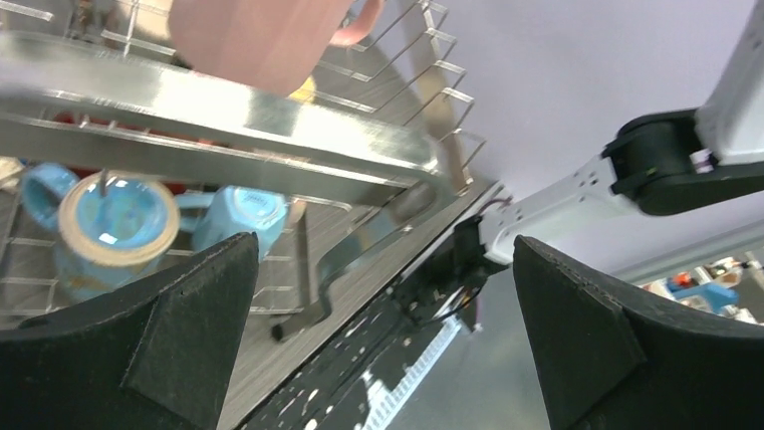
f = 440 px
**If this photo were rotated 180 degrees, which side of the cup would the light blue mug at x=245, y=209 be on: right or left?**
left

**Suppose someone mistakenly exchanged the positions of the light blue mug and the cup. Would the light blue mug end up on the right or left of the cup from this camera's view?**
left

